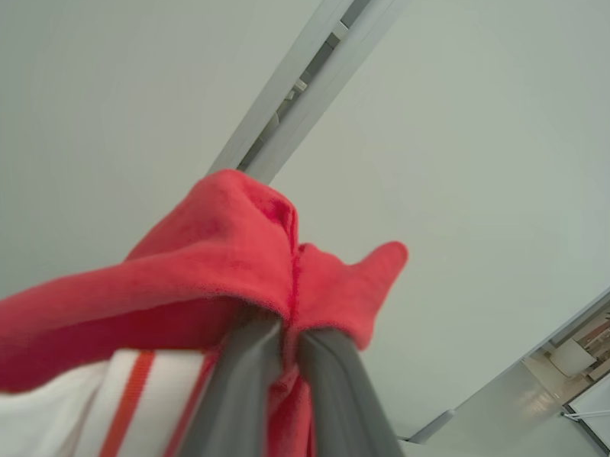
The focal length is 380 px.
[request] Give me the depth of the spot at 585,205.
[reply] Looks like 0.785 m.
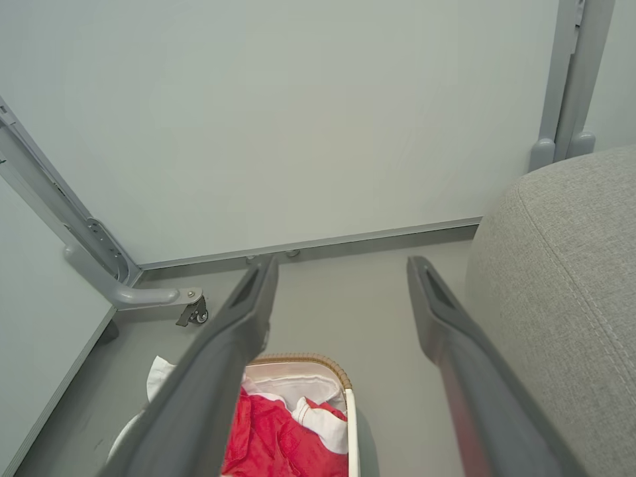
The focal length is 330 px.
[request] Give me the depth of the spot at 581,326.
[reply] Looks like 0.221 m.
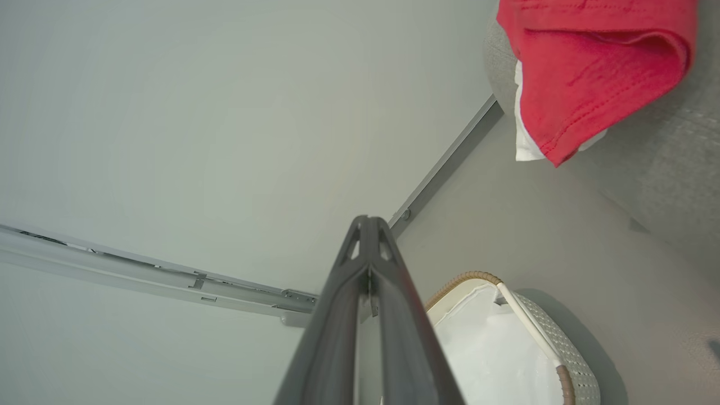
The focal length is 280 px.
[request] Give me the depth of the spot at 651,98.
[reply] Looks like 0.127 m.
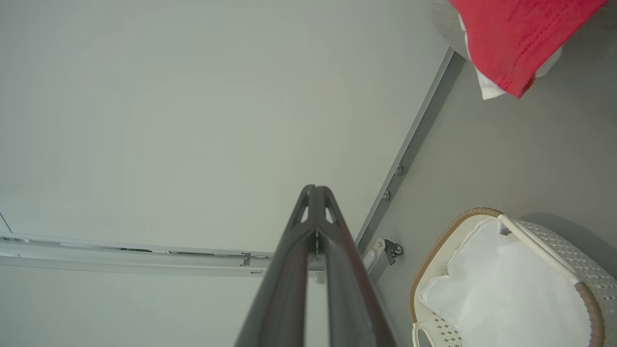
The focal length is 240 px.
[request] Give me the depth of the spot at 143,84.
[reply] Looks like 0.518 m.
